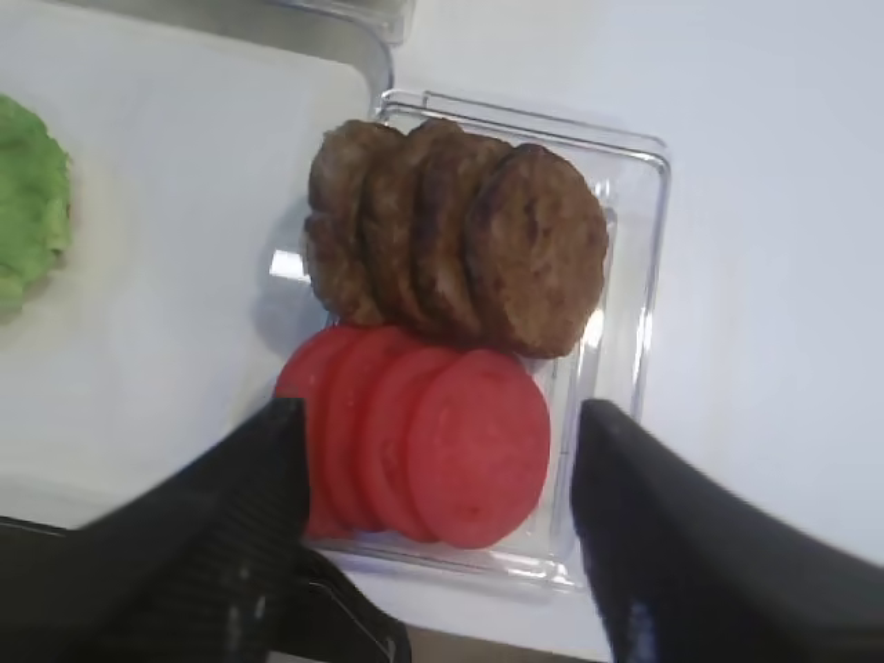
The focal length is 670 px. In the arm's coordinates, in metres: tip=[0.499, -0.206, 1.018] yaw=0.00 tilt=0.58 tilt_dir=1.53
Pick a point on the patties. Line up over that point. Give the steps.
Patties: pixel (456, 234)
Going straight down, the gripper lands at: (430, 446)
Offset right in the picture ≈ 0.010 m
Offset up in the picture ≈ 0.084 m
Picture right, in the arm's axes = (cos(yaw), sin(yaw)) = (cos(0.00), sin(0.00)) = (1.000, 0.000)
Picture up, in the arm's axes = (-sin(yaw), cos(yaw)) = (0.000, 1.000)
Move = offset right × picture right + offset up × picture up = 0.010 × (1.000, 0.000) + 0.084 × (0.000, 1.000) = (0.010, 0.084) m
Goal = tip + move = (0.499, -0.206) + (0.010, 0.084) = (0.509, -0.122) m
Distance to move = √(0.010² + 0.084²) = 0.085 m
Lined up to begin with (within 0.02 m)? 0.085 ≥ 0.02, so no
